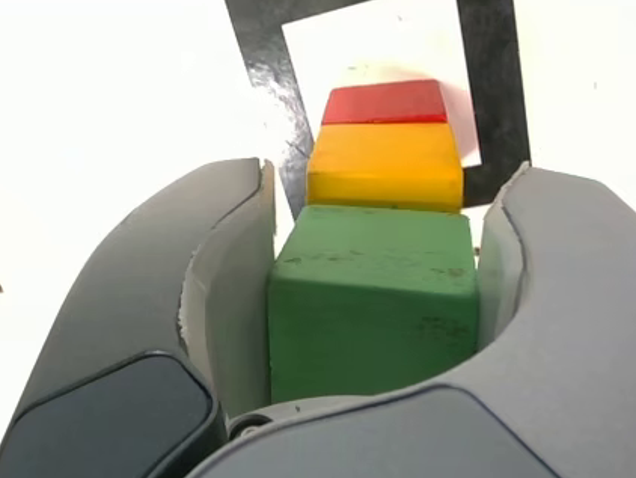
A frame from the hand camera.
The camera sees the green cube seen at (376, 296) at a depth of 0.109 meters.
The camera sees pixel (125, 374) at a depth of 0.071 meters.
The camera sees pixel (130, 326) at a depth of 0.077 meters.
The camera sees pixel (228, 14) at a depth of 0.212 meters.
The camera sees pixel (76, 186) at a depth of 0.257 meters.
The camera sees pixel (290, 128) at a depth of 0.233 meters.
